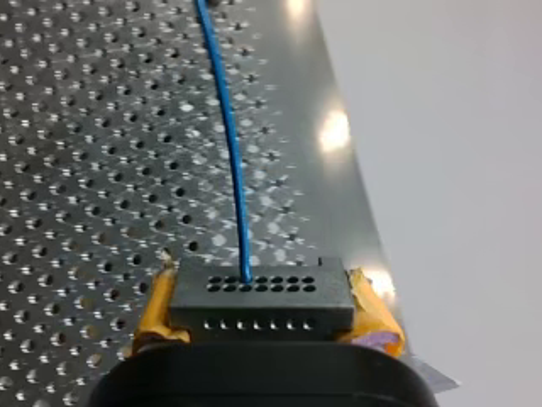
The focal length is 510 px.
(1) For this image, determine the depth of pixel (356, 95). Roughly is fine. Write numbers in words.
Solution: thirty-nine centimetres
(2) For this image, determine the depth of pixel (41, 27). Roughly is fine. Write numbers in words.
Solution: thirty-six centimetres
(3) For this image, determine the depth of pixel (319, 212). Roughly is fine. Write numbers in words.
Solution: thirty-seven centimetres
